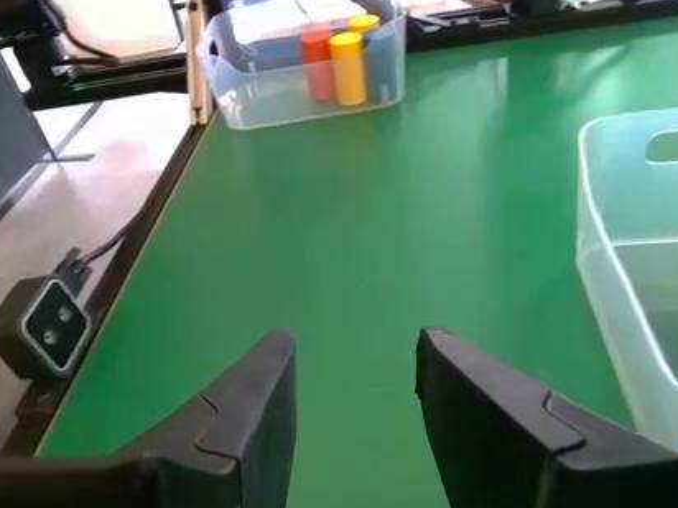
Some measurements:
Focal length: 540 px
Query: From where the camera is, is the surface at 371,193 the more distant one compared to the surface at 10,204?
A: Yes B: No
Result: B
Query: Quick check: how far is the surface at 10,204 from the surface at 249,441?
A: 2628 millimeters B: 1855 millimeters
Result: A
Query: Can you tell me whether the surface at 328,434 or the surface at 634,7 is closer to the camera?
A: the surface at 634,7 B: the surface at 328,434
Result: B
Query: Given the surface at 4,257 and the surface at 249,441, return the one farther from the camera.
A: the surface at 4,257 B: the surface at 249,441
Result: A
Query: i need the depth for the surface at 250,30
A: 1280 millimeters B: 5822 millimeters C: 600 millimeters D: 2730 millimeters
Result: C
Query: How much distance lies between the surface at 634,7 and the surface at 371,193, point to point?
A: 113 millimeters B: 381 millimeters C: 208 millimeters D: 62 millimeters
Result: B
